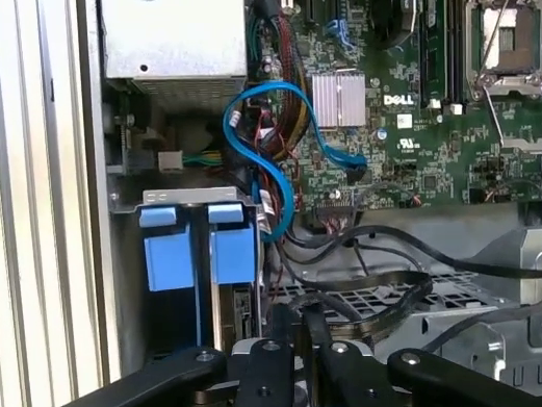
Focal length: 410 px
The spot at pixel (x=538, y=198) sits 0.38 m from the camera.
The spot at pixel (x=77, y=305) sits 0.34 m from the camera.
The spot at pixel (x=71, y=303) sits 0.34 m from the camera.
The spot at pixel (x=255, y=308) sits 0.21 m from the camera.
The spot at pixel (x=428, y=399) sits 0.09 m from the camera.
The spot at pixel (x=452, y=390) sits 0.09 m from the camera.
